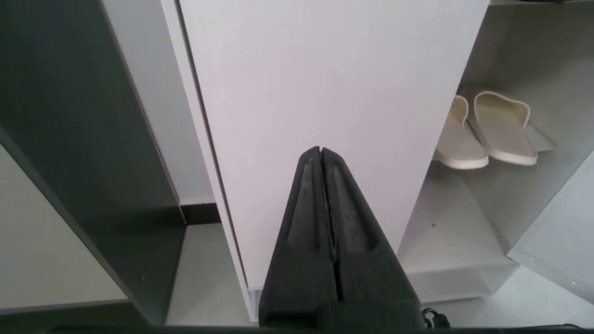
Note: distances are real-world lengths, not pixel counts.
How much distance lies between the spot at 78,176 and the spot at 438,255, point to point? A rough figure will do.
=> 45 cm
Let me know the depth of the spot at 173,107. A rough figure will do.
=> 44 cm
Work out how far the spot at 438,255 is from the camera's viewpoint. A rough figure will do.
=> 43 cm
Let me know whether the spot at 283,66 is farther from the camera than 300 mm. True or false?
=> False
